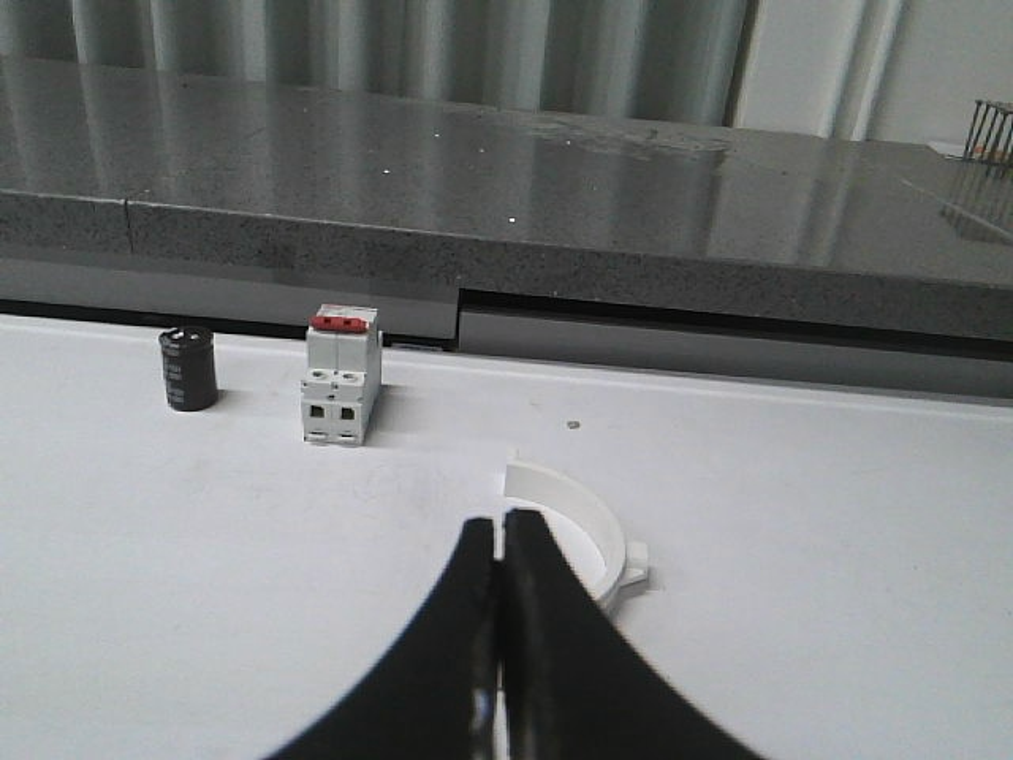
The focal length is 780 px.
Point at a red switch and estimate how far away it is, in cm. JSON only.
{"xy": [341, 376], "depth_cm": 45.7}
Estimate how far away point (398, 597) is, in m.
0.362
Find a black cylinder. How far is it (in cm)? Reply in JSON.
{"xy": [192, 369], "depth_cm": 47.1}
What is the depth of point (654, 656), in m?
0.343
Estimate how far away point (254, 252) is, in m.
0.549
